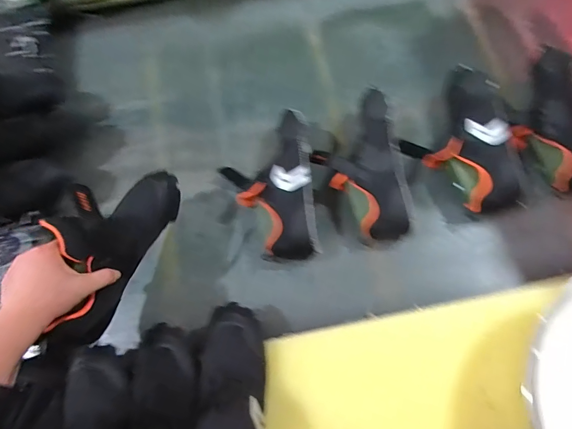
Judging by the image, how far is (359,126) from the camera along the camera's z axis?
66.6cm

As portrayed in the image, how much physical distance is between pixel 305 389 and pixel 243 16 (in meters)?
0.766

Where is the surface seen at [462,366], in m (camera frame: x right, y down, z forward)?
(0.265, 0.227, 0.546)

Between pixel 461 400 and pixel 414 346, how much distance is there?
0.311 feet

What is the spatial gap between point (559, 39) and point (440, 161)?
0.435 m

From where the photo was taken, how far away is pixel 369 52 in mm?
761

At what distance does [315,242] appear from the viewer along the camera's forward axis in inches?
23.37

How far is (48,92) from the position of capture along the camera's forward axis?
2.326 feet

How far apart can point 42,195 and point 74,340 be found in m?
0.274

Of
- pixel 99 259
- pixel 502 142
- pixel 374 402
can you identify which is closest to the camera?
pixel 99 259

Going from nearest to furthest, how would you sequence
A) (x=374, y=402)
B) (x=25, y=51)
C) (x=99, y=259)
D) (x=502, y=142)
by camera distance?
(x=99, y=259) < (x=374, y=402) < (x=502, y=142) < (x=25, y=51)

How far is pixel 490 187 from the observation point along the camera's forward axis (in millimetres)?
607

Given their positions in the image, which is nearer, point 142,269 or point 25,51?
point 142,269

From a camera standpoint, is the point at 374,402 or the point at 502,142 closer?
the point at 374,402

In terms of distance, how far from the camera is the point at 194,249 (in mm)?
662

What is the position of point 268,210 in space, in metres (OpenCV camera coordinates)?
(-0.030, -0.007, 0.623)

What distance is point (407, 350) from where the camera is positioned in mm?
563

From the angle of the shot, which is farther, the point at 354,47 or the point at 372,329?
the point at 354,47

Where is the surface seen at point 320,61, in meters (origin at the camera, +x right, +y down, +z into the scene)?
(0.072, -0.320, 0.771)

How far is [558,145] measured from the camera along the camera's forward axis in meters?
0.632

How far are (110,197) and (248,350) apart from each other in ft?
1.250

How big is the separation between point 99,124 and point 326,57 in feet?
1.550

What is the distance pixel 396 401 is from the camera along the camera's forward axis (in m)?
0.541
